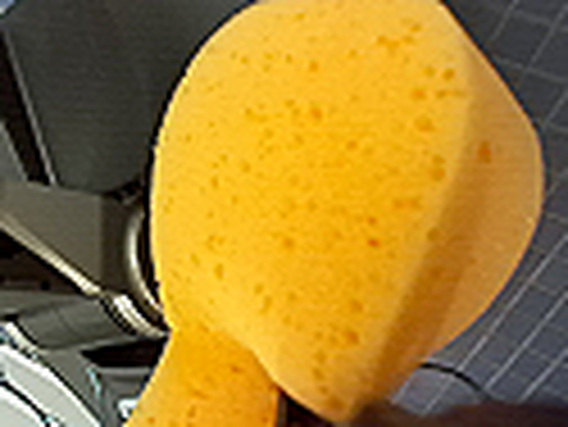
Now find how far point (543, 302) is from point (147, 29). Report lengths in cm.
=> 64
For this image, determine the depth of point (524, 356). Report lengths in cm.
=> 66
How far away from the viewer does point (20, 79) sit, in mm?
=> 418
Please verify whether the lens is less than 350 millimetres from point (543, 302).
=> No
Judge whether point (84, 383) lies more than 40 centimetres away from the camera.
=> Yes
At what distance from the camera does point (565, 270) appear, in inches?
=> 23
